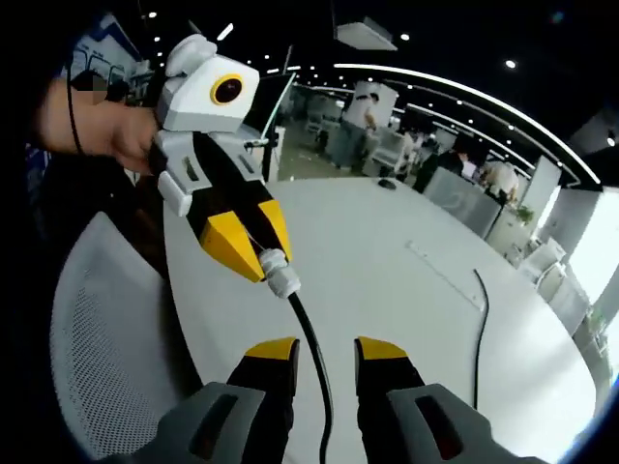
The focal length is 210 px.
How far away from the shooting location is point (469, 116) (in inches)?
127.66

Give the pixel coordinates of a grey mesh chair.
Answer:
[107, 338]

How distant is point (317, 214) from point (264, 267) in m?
0.468

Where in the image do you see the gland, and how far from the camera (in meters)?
(279, 275), 0.120 meters

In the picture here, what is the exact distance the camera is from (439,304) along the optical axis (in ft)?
1.302

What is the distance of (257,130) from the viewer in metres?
0.578

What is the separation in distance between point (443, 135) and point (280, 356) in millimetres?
5272

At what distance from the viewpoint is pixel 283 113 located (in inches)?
173.81

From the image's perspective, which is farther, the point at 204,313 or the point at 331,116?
the point at 331,116

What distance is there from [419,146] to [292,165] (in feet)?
7.285

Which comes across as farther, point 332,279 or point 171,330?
point 332,279

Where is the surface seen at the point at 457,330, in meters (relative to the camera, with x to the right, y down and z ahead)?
(0.303, 0.196, 0.340)

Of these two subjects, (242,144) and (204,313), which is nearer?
(242,144)

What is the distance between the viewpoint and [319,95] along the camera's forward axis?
416.3cm

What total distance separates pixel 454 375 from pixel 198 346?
1.393ft

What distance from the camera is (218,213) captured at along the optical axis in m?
0.111

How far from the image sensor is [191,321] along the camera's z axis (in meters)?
0.245

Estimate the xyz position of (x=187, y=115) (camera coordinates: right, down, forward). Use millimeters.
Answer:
(-97, -92, 106)

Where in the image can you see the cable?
[313,348]

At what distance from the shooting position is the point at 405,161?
109.93 inches
